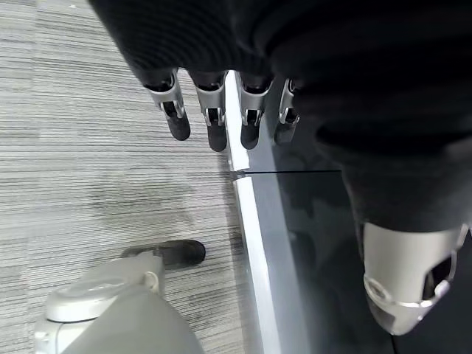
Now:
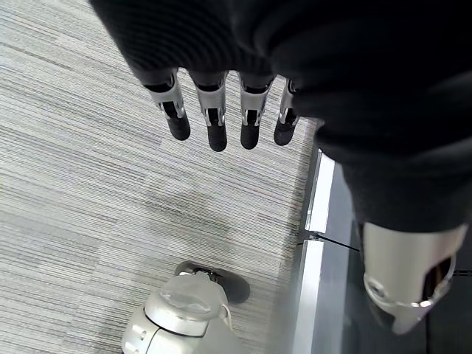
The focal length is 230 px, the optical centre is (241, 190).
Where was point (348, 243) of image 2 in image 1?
[274, 169]
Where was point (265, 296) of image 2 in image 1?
[221, 246]
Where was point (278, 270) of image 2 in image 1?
[226, 219]
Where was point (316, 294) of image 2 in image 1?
[258, 226]
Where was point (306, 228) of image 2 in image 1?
[231, 169]
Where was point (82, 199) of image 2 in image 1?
out of view
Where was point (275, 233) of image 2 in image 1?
[211, 186]
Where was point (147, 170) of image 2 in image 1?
[38, 172]
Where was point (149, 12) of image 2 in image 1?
on the gripper
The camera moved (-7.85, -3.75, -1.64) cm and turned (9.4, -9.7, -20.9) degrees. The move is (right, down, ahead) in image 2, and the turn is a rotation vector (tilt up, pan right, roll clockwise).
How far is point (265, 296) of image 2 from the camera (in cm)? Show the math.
Match in image 1: (221, 246)
Lens distortion: small
Without the rotation = (221, 246) rotated by (-9.4, 9.7, 20.9) degrees = (233, 282)
Shift in x = 233 - 265 = -32 px
Pixels from centre = 233 - 241 = -8 px
Depth = (focal length * move right - pixels from centre * move ahead) / shift = (230 * (-7.85) - (-8) * (-1.64)) / (-32) = (-1805.5 - 13.12) / (-32) = -1818.62 / (-32) = 56.8 cm
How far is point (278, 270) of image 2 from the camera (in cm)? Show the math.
Match in image 1: (226, 219)
Lens distortion: small
Without the rotation = (226, 219) rotated by (-9.4, 9.7, 20.9) degrees = (248, 257)
Shift in x = 248 - 278 = -30 px
Pixels from centre = 248 - 241 = 7 px
Depth = (focal length * move right - pixels from centre * move ahead) / shift = (230 * (-7.85) - 7 * (-1.64)) / (-30) = (-1805.5 - (-11.48)) / (-30) = -1794.02 / (-30) = 59.8 cm
